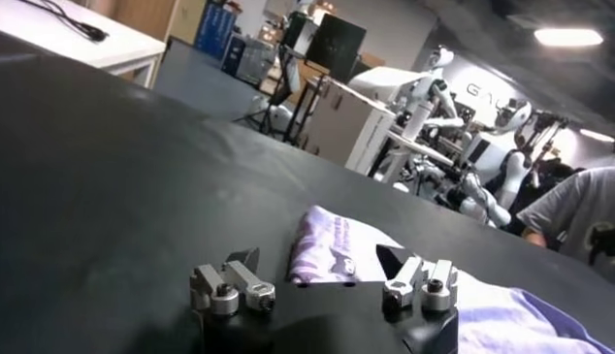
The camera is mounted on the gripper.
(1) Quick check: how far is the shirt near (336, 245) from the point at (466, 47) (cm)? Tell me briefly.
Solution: 788.8 cm or so.
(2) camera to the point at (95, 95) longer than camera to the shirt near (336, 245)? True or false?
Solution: True
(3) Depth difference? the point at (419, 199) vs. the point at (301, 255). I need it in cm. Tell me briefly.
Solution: About 41.0 cm.
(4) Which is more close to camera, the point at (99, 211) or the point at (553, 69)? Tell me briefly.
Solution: The point at (99, 211) is closest.
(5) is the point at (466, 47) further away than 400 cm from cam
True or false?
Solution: True
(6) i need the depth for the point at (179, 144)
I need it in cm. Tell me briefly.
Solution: It's about 36.6 cm away.
